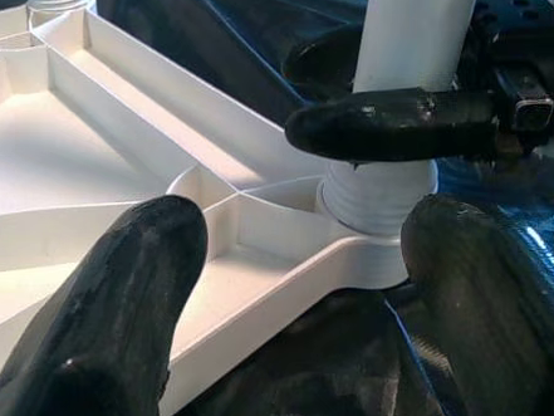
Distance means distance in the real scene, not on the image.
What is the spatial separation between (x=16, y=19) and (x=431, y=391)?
0.35m

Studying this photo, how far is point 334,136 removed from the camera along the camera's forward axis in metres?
0.17

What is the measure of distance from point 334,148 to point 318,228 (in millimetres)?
53

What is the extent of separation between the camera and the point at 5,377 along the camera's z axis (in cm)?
6.1

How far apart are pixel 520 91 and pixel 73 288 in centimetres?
15.2

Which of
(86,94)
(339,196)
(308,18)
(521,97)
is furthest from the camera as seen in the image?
(308,18)

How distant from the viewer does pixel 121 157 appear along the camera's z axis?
0.28 meters

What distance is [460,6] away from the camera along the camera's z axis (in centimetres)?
16.4

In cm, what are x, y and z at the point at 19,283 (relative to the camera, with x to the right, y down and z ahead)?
(-10.5, 3.1, 20.6)

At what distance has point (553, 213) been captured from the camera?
26.0cm

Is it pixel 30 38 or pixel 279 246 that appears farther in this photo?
pixel 30 38

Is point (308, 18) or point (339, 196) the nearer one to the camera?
point (339, 196)

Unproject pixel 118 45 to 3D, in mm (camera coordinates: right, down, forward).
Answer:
(-111, -114, 347)

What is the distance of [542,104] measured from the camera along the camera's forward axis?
16.3 cm

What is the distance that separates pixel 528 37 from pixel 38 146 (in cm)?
25.3

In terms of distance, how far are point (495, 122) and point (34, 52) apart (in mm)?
288

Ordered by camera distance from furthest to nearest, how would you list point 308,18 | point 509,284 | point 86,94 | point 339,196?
point 308,18 > point 86,94 > point 339,196 > point 509,284

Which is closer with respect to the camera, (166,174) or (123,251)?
(123,251)

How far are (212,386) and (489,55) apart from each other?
155 millimetres

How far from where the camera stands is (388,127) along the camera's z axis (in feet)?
0.57

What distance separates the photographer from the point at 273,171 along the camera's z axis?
0.894ft

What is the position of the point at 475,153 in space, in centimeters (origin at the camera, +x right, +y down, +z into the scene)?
(7.0, -1.9, 18.1)

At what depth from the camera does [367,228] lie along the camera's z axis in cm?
21.8
